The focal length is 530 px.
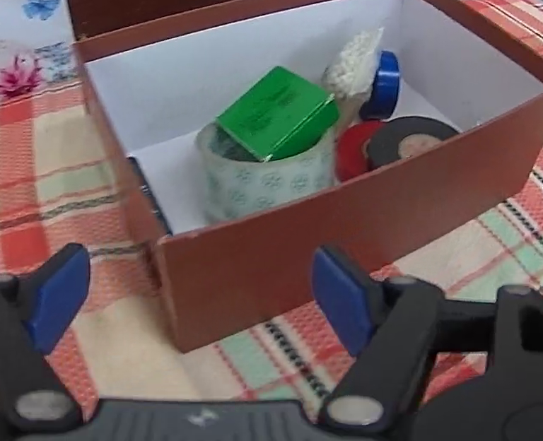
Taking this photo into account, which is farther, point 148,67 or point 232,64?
point 232,64

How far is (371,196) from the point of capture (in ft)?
0.841

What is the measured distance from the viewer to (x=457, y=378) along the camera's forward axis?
27.2 cm

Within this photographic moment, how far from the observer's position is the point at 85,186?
1.215 feet

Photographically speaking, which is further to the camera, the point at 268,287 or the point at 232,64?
the point at 232,64

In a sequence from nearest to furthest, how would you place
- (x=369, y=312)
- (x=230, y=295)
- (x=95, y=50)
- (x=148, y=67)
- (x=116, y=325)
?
(x=369, y=312), (x=230, y=295), (x=116, y=325), (x=95, y=50), (x=148, y=67)

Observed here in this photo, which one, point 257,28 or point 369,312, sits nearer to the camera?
point 369,312

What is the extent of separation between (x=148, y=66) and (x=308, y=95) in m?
0.116

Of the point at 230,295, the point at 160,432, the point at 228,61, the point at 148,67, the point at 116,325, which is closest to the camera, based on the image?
the point at 160,432

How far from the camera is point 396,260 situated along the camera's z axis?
1.119ft

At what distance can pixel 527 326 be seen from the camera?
8.8 cm

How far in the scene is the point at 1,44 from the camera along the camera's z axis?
0.422m

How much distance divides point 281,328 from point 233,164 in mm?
100

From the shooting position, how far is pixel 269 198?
312 millimetres

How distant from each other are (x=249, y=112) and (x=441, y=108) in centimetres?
19.4

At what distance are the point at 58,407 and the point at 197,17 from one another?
1.075 feet

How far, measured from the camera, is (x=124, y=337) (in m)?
0.289

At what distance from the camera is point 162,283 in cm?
25.0

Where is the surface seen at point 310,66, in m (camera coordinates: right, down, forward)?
(0.034, -0.127, 0.426)

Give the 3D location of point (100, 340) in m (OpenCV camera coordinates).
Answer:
(-0.095, 0.071, 0.287)

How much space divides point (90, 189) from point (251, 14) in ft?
0.574

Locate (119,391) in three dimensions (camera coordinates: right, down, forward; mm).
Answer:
(-79, 95, 267)

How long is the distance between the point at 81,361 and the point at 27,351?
0.222 meters
